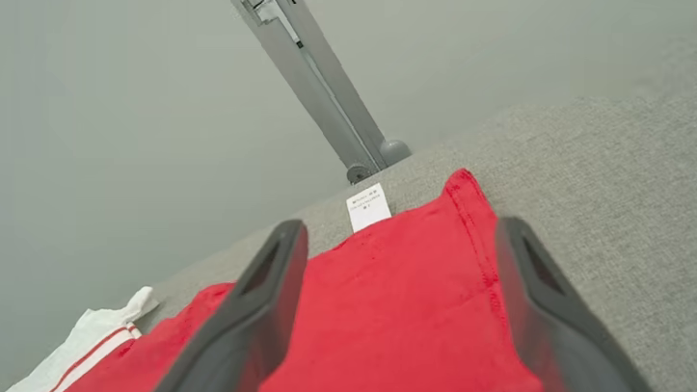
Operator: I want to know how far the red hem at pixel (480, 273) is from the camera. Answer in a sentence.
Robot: I'd say 8.5 in.
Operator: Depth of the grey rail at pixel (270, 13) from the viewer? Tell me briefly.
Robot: About 18.9 in from the camera.
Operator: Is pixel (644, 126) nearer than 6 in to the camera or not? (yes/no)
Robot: no
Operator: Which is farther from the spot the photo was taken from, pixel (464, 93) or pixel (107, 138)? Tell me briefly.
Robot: Farther: pixel (107, 138)
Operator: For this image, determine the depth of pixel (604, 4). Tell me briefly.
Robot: Roughly 17.2 in from the viewpoint.
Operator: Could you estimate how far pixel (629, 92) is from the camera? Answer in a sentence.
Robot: It's about 10.8 in away.
